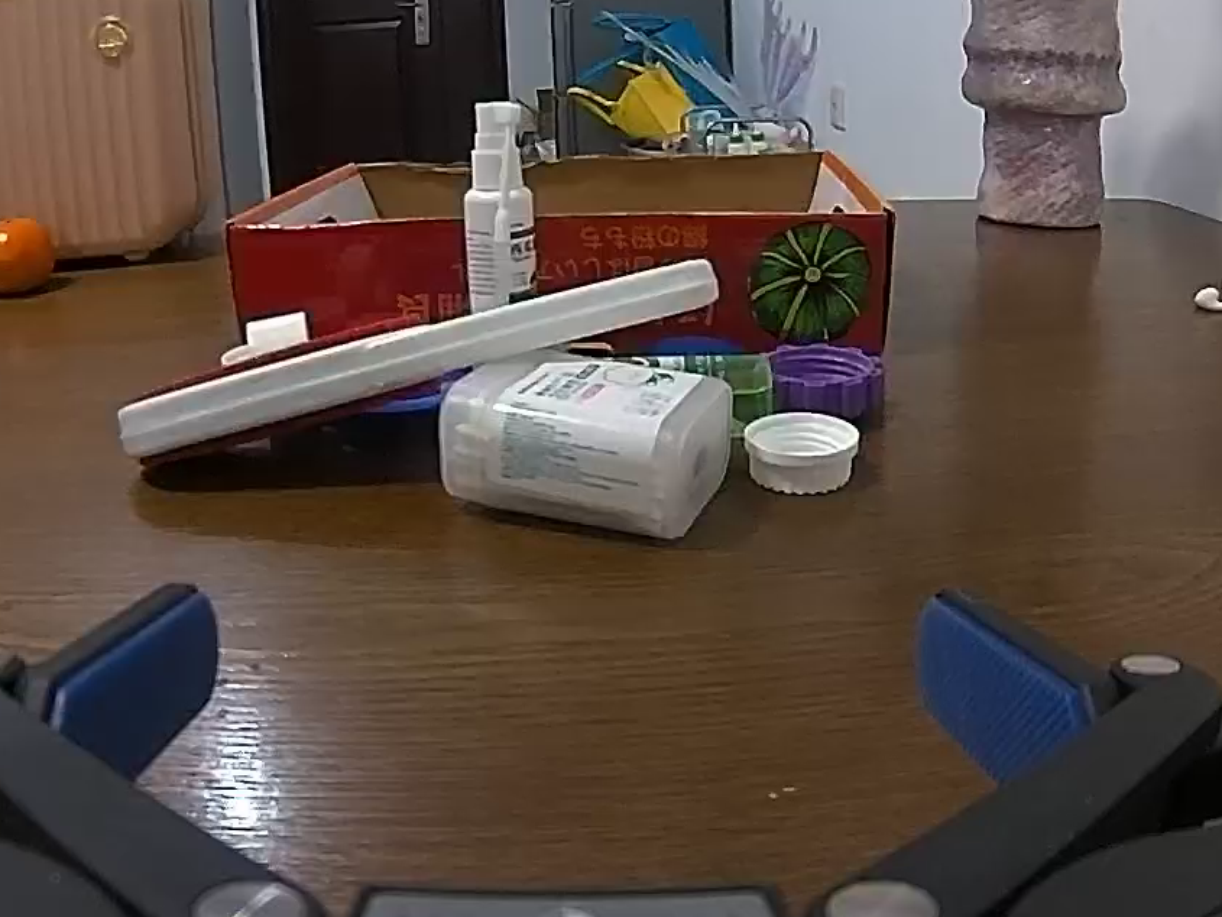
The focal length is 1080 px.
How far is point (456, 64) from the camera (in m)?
4.939
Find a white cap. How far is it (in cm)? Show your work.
Pixel: (801, 453)
Edges: (745, 454), (858, 454)
Span in the image = 858 - 745 = 113 px
True span ≈ 4.0 cm
Depth = focal length · true span / span in the image = 1080 · 4.0 / 113 = 38.2 cm
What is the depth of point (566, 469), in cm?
33.3
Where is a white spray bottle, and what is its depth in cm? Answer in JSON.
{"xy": [511, 213], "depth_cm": 43.2}
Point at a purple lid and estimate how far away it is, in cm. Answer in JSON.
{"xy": [826, 378], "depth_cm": 41.3}
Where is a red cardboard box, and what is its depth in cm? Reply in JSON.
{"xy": [845, 248], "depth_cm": 48.8}
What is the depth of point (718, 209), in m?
0.707
